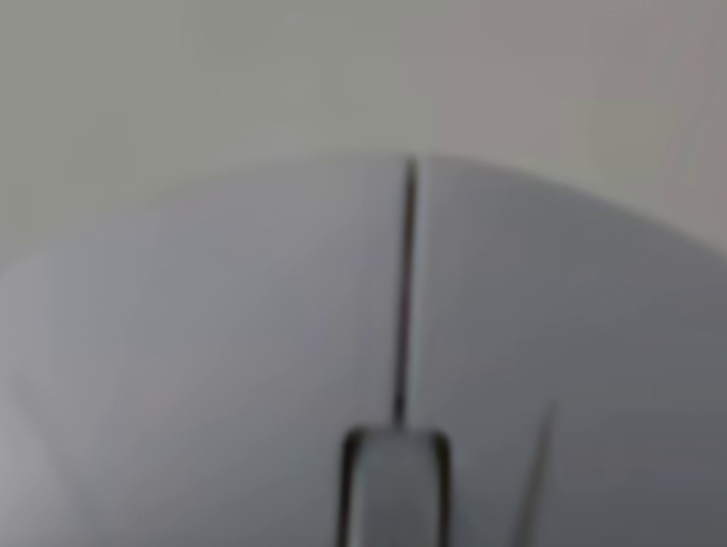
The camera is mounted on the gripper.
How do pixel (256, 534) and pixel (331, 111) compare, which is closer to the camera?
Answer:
Pixel (256, 534)
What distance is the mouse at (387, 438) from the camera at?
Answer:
9.6 cm
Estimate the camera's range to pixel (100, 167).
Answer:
21.6 cm
